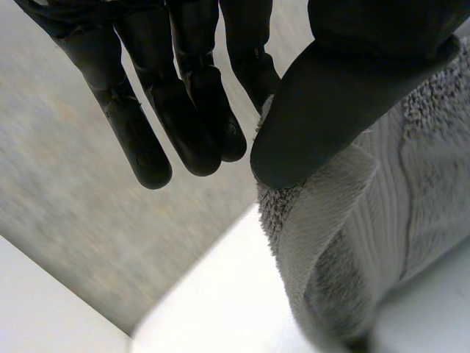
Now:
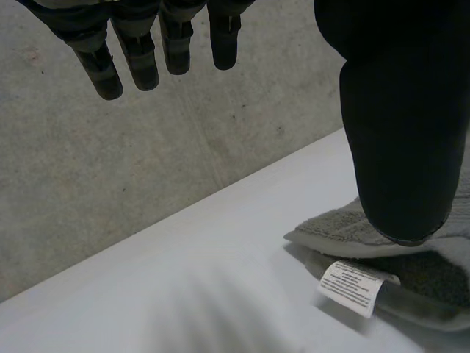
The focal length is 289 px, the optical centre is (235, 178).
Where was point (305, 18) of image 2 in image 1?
out of view
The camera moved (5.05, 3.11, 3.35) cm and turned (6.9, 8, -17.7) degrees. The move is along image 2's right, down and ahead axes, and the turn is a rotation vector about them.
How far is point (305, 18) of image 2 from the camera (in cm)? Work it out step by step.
In image 1: out of view, so can't triangulate
Estimated depth: about 77.9 cm
